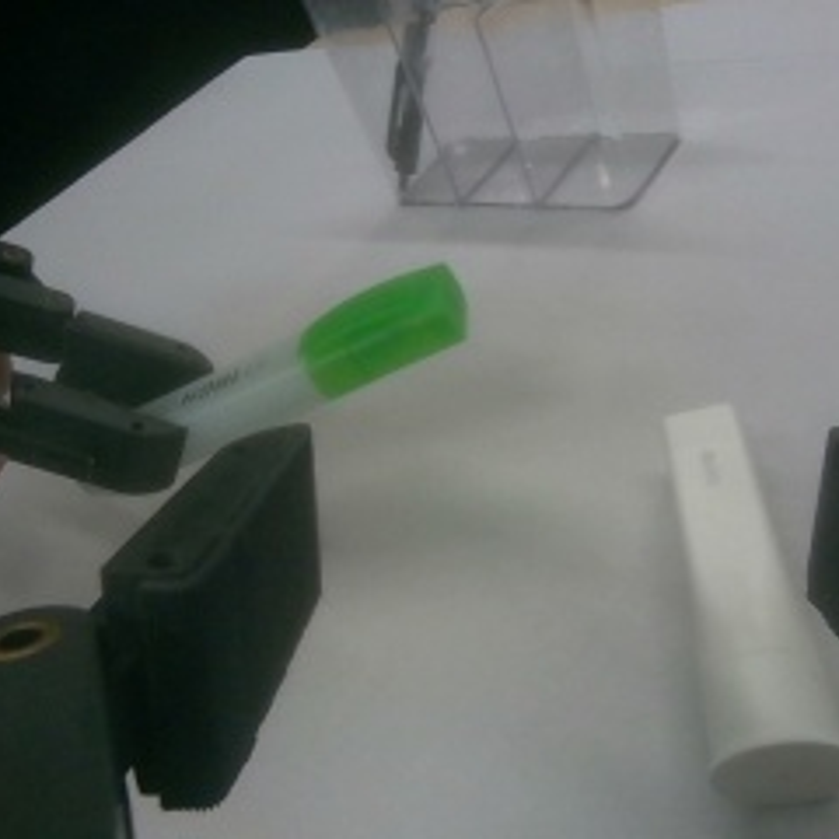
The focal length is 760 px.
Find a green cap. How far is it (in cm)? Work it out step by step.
Location: (400, 323)
Edge pixels: (304, 365), (460, 294)
Size in the image = sqrt((460 - 304)^2 + (365 - 294)^2) = 171 px
Physical size ≈ 4.3 cm
Distance from the camera = focal length * physical size / size in the image = 760 * 4.3 / 171 = 19.1 cm
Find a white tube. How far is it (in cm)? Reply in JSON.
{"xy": [781, 753], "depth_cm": 13.0}
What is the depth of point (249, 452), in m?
0.088
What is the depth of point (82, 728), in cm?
5.2
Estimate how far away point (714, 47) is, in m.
0.383
